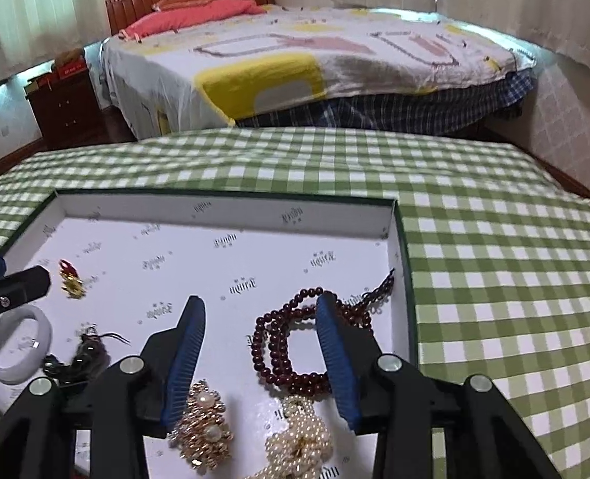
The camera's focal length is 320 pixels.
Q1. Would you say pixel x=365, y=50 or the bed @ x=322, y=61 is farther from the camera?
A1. Pixel x=365, y=50.

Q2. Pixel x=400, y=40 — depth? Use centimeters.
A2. Roughly 74 cm.

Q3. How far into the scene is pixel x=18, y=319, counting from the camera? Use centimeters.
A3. Roughly 18 cm.

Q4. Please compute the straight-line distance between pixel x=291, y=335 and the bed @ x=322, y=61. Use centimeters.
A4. Roughly 47 cm.

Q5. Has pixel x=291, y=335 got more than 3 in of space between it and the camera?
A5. Yes.

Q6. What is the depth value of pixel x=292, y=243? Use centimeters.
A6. Roughly 24 cm.

